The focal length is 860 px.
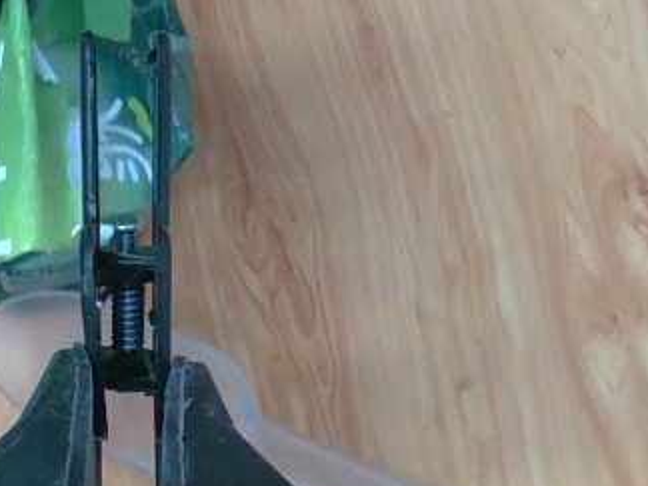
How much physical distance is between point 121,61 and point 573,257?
0.26 metres

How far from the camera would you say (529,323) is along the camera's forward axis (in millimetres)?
440

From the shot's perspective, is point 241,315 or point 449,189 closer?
point 241,315

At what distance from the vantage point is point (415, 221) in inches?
16.96

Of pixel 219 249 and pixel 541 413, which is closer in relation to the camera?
pixel 219 249

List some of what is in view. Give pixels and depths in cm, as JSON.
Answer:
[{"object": "black clip", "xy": [131, 317], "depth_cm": 13.9}]

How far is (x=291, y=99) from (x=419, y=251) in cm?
9.5

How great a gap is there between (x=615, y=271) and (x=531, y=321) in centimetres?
4.9

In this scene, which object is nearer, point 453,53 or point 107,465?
point 107,465

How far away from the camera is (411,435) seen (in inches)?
16.49

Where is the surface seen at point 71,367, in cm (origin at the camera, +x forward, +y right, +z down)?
(13.3, -4.1, 2.0)

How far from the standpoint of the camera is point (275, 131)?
41.8cm

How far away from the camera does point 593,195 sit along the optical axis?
45.6cm

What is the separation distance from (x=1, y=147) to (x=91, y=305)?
9.1 centimetres

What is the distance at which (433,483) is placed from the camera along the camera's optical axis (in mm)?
419

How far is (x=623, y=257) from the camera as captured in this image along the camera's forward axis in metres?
0.46

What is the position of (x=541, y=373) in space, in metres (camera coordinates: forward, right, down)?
(0.439, 0.099, 0.062)

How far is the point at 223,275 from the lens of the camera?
0.40 metres
